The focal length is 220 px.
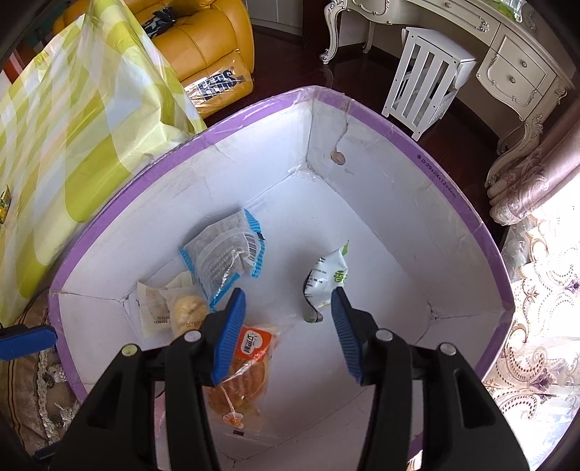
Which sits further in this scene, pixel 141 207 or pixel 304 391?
pixel 304 391

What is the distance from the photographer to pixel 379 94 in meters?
0.97

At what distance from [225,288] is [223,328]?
0.319 feet

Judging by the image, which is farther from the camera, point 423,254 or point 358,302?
point 358,302

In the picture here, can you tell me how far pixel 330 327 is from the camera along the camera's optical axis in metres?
0.20

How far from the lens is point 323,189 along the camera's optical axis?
0.809 ft

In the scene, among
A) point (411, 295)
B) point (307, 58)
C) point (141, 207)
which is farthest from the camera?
point (307, 58)

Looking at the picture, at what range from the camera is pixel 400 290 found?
21.0 centimetres

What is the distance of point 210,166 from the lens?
0.536 feet

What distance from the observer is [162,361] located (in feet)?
0.21

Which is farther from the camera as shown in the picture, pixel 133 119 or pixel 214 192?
pixel 214 192

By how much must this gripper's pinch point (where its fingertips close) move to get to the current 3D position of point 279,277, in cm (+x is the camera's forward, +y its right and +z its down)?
(9.0, -1.1, 0.2)

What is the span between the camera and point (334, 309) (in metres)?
0.11

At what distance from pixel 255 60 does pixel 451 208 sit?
5.003ft

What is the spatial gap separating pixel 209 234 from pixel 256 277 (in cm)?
6.0

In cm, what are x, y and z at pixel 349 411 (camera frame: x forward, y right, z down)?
(16.1, 5.8, 16.5)

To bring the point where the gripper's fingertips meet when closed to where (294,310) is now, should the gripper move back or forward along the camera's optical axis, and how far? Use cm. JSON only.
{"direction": "forward", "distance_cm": 7.9}

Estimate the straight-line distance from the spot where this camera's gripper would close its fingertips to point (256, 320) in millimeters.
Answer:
94

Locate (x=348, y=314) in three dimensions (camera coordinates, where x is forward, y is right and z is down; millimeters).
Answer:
(92, 26, 33)

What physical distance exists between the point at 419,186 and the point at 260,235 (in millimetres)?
150

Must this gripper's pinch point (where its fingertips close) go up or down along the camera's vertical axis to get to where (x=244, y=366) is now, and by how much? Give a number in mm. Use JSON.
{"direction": "down", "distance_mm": 59}

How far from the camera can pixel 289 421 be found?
0.17 m

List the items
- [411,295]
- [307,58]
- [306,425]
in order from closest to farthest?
[306,425], [411,295], [307,58]

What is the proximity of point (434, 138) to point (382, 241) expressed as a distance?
1.03 meters

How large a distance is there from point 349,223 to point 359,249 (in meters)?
0.03

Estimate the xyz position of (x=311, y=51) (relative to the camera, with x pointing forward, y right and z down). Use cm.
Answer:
(114.0, 15.2, -129.6)

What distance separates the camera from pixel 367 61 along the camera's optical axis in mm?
1113
